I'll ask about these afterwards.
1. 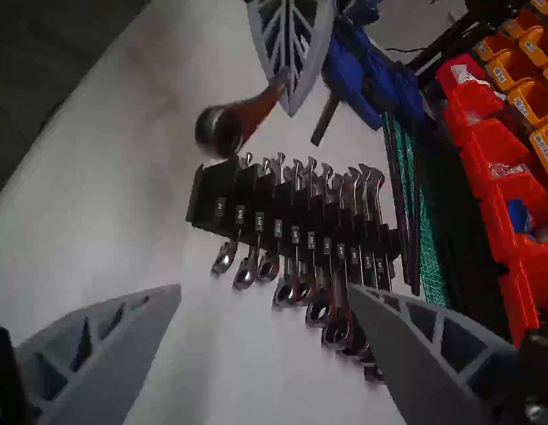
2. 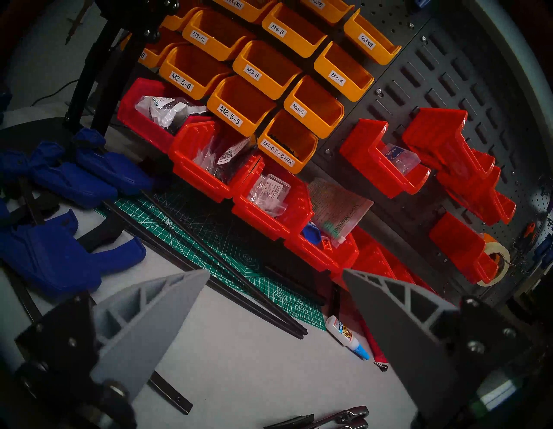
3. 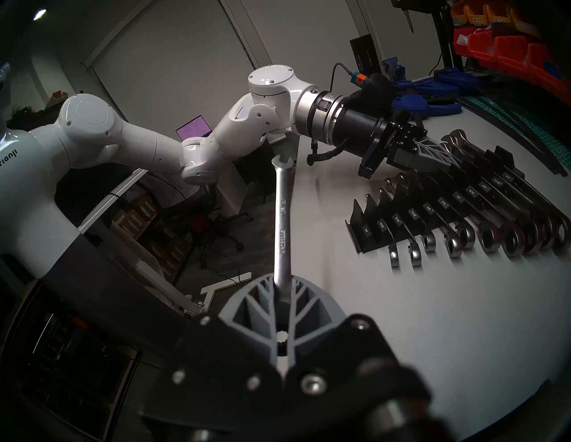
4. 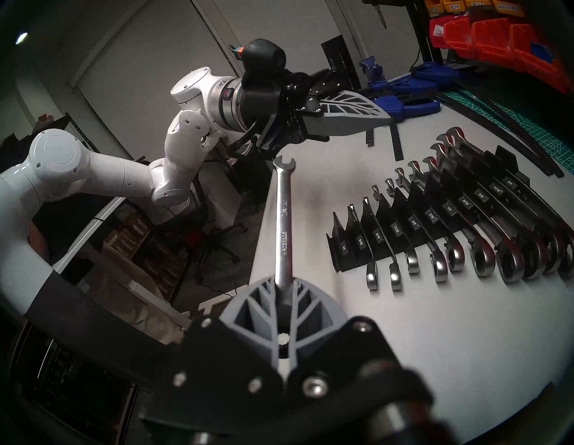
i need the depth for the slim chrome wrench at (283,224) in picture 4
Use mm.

129

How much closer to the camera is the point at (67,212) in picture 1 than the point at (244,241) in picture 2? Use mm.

223

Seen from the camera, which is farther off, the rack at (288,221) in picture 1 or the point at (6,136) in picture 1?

point at (6,136) in picture 1

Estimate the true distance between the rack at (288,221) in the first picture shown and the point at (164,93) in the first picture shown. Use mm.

172

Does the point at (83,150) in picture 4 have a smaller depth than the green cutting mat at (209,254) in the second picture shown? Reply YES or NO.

NO

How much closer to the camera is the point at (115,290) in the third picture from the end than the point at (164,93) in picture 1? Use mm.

101

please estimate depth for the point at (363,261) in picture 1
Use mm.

321

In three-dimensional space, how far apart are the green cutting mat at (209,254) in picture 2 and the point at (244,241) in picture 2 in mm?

124

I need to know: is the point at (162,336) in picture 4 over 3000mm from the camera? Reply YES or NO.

NO

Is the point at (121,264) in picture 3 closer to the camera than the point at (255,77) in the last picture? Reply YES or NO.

NO

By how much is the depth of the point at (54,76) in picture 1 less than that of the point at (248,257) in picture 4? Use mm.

662

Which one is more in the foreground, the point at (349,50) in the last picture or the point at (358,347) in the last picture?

point at (358,347) in the last picture

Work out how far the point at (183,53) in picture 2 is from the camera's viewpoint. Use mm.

317

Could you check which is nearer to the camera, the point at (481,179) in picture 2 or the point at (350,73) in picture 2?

point at (481,179) in picture 2

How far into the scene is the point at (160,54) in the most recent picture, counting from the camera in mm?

1852

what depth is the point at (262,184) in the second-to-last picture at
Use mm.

2416

